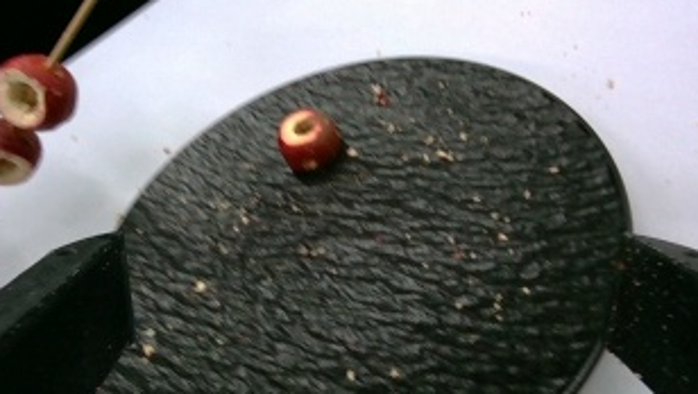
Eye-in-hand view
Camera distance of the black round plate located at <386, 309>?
17.3 cm
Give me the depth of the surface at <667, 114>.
20.5 cm
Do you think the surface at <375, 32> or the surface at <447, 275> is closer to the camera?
The surface at <447, 275>
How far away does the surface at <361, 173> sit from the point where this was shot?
22.2 cm
